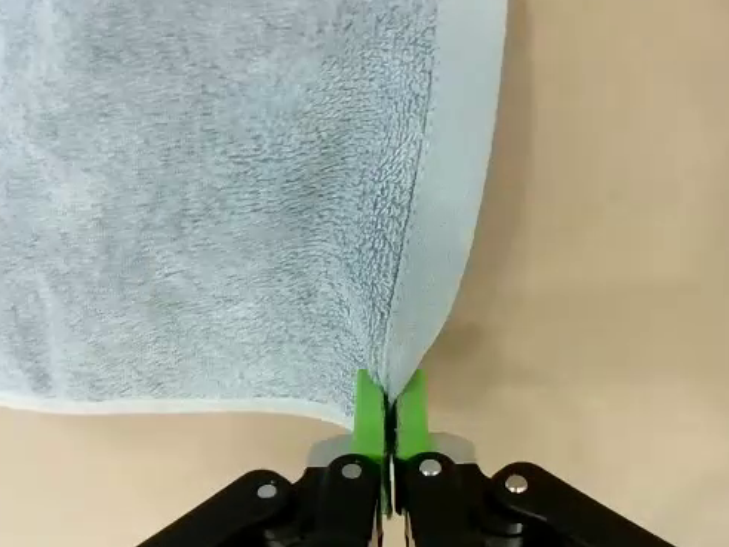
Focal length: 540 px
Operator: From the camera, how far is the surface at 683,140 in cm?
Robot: 13.5 cm.
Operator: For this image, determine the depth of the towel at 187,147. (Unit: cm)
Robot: 15.8 cm.
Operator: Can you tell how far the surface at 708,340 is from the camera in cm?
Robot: 15.6 cm.
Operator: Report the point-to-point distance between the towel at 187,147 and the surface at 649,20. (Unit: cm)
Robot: 14.3 cm.
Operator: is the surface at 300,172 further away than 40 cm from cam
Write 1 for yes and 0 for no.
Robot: 0
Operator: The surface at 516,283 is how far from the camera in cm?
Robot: 15.9 cm.
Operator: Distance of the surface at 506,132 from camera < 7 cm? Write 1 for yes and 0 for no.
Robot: 0
